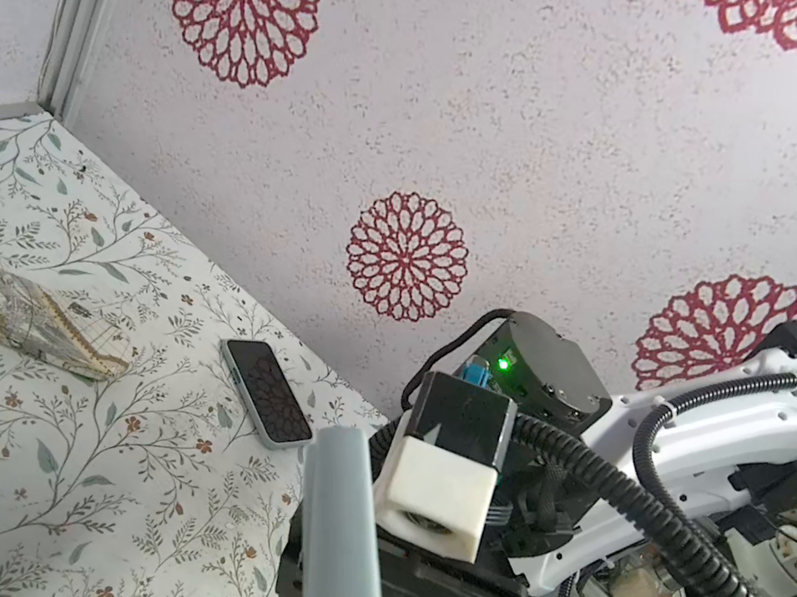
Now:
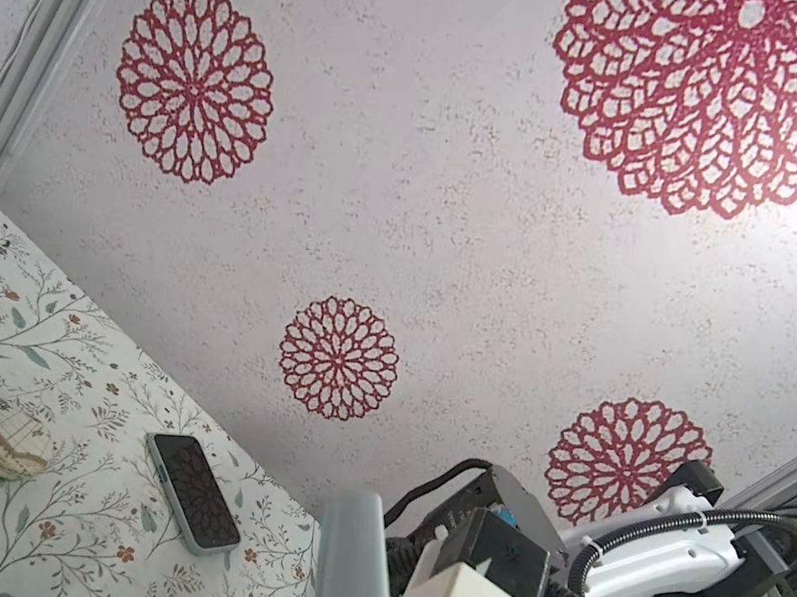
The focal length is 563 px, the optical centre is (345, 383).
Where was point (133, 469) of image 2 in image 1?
[209, 372]
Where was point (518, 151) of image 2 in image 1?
out of view
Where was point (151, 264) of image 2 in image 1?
[218, 177]
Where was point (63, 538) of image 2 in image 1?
[147, 431]
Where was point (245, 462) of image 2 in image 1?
[317, 366]
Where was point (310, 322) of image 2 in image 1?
[375, 221]
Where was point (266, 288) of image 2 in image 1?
[329, 190]
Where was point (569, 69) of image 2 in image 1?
out of view
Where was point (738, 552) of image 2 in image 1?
out of view
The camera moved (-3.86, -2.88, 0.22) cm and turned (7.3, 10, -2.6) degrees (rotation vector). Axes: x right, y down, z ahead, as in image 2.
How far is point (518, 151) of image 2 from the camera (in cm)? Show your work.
In image 1: out of view, so can't triangulate
Estimated depth ≈ 65.9 cm
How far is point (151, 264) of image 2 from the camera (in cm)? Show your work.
In image 1: (218, 177)
Lens distortion: small, but non-square pixels can throw off triangulation
Estimated depth ≈ 79.4 cm
